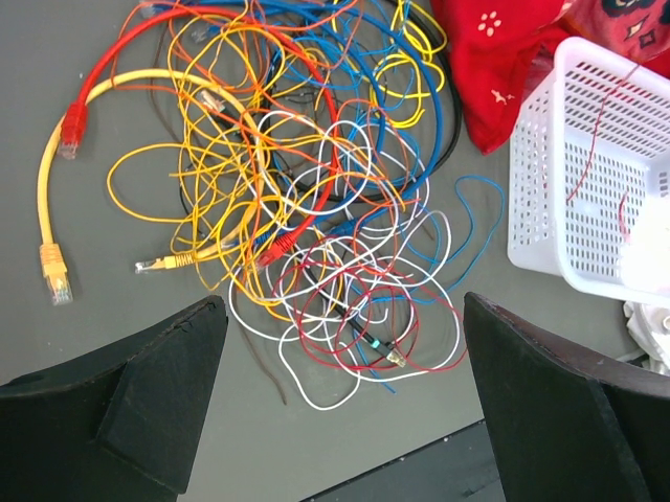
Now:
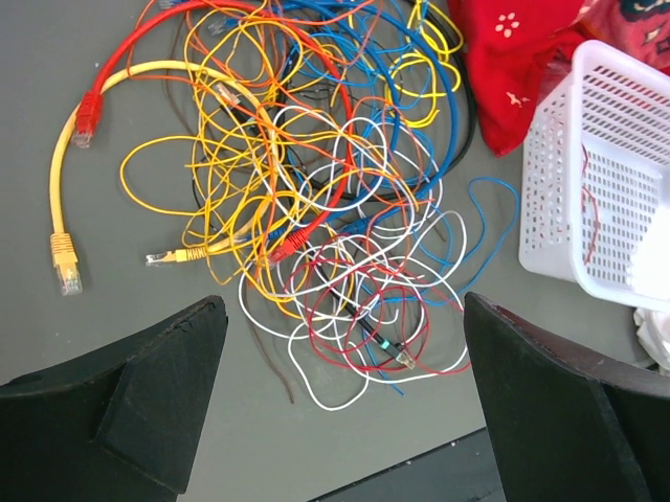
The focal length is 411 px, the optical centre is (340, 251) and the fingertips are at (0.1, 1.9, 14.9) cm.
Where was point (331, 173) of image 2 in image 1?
[317, 176]
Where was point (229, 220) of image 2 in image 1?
[216, 226]
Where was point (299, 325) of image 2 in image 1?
[289, 328]
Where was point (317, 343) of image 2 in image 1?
[308, 344]
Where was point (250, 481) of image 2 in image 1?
[245, 482]
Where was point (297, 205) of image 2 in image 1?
[283, 209]
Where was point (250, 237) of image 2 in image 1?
[238, 242]
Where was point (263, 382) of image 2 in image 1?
[255, 384]
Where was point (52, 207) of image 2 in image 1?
[41, 218]
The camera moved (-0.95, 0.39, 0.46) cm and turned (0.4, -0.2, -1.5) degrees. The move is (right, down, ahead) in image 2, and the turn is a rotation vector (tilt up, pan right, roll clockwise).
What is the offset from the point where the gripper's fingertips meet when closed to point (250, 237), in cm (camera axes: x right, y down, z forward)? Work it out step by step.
Match in image 1: (238, 242)
Lens distortion: small
Without the rotation = (238, 242) rotated by (-0.4, 0.2, 1.5) degrees = (240, 242)
Disparity in x = 240 - 250 = -10 px
Pixels from centre = 240 - 340 = -100 px
Depth = (focal length × move right - pixels from centre × move ahead) / disparity = (411 × (-0.95) - (-100) × 0.46) / (-10) = (-390.45 - (-46)) / (-10) = -344.45 / (-10) = 34.4 cm
Right of the camera = (x - centre x) × depth / focal length = (250 - 340) × 34.4 / 411 = -7.5 cm
Down from the camera = (y - centre y) × depth / focal length = (237 - 251) × 34.4 / 411 = -1.2 cm
Offset = (right, down, depth) - fingertips = (-7.5, -1.2, 34.4) - (0.1, 1.9, 14.9) = (-7.6, -3.1, 19.5) cm
Would closing now pinch that exact spot? no
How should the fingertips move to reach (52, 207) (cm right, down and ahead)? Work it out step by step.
Match in image 1: (41, 218)
Lens distortion: small
Without the rotation = (41, 218) rotated by (-0.4, 0.2, 1.5) degrees = (44, 213)
Disparity in x = 44 - 52 = -8 px, too small to triangulate
Depth by eye ≈ 28.5 cm
Right of the camera ≈ -20.3 cm
Down from the camera ≈ -3.1 cm
Offset = (right, down, depth) - fingertips = (-20.3, -3.1, 28.5) - (0.1, 1.9, 14.9) = (-20.4, -5.0, 13.6) cm
Would closing now pinch that exact spot? no
